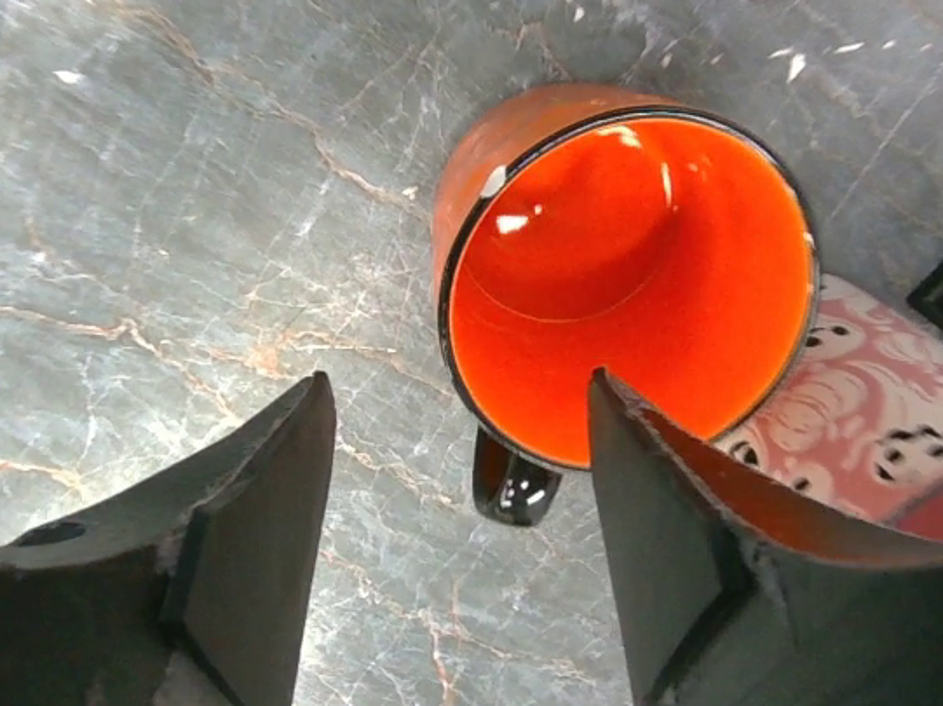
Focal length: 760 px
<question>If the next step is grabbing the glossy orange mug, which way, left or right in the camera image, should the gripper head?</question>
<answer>Right.</answer>
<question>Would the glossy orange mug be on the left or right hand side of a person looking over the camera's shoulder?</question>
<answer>Right.</answer>
